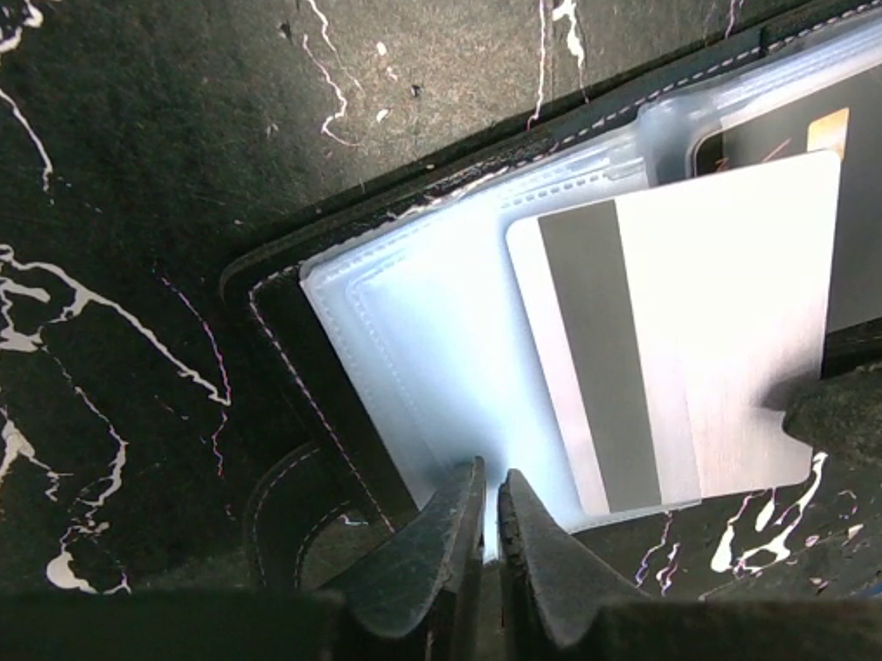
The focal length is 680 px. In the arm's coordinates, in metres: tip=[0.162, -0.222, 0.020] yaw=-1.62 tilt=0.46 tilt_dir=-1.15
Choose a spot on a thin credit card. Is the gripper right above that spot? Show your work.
Thin credit card: pixel (676, 304)
Where the gripper would land: (476, 458)
Offset right in the picture ≈ 0.034 m
Offset up in the picture ≈ 0.042 m
Picture right, in the arm's axes = (cos(yaw), sin(yaw)) = (cos(-1.62), sin(-1.62)) = (-0.049, -0.999)
Picture up, in the arm's axes = (-sin(yaw), cos(yaw)) = (0.999, -0.049)
Move = offset right · picture right + offset up · picture up = 0.034 · (-0.049, -0.999) + 0.042 · (0.999, -0.049) = (0.040, -0.036) m
Goal = tip + move = (0.162, -0.222) + (0.040, -0.036) = (0.202, -0.258) m
Distance to move = √(0.040² + (-0.036)²) = 0.054 m
Lined up (within 0.02 m)? 0.054 ≥ 0.02, so no
